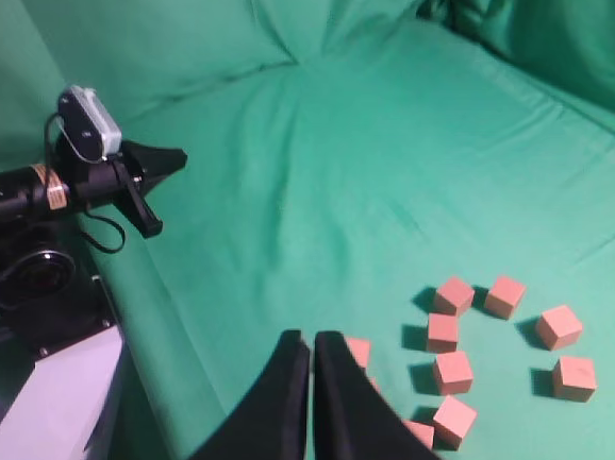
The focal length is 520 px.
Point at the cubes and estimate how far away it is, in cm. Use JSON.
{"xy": [453, 373], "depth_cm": 50.5}
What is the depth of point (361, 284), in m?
0.619
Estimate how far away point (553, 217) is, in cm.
68.1
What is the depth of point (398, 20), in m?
1.039
